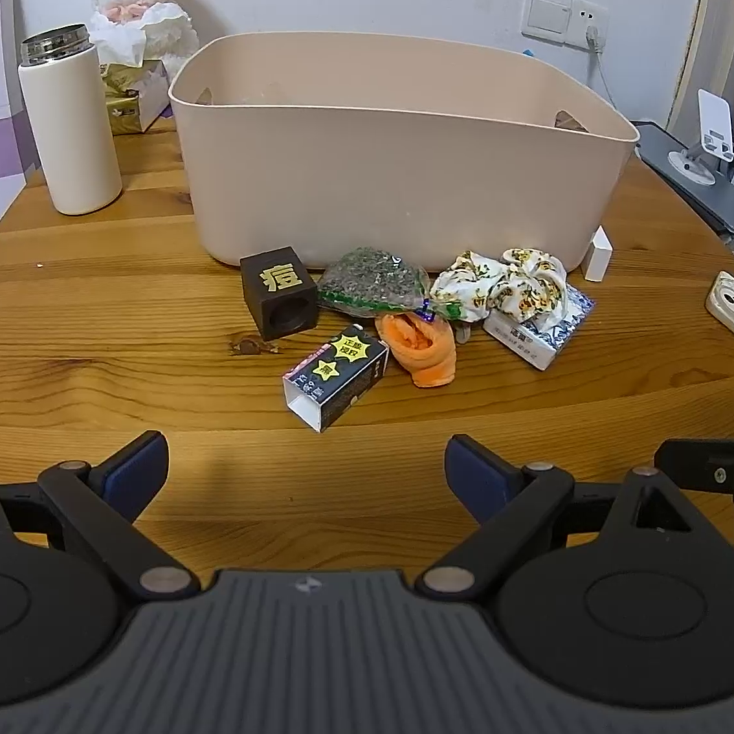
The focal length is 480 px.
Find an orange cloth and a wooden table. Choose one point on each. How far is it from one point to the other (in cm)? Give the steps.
Orange cloth: pixel (421, 348), depth ≈ 23.8 cm
Wooden table: pixel (81, 342), depth ≈ 26.5 cm
Gap in the image plane ≈ 19.1 cm
Depth gap = 26.5 - 23.8 = 2.7 cm
Straight-line distance = √(gap in the image plane² + depth gap²) = √(19.1² + 2.7²) = 19.3 cm
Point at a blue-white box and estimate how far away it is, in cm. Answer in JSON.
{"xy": [538, 338], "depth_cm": 24.2}
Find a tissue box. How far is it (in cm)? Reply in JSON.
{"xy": [133, 96], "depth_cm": 45.2}
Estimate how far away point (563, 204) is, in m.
0.255
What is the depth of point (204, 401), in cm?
23.8
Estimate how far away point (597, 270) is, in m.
0.303
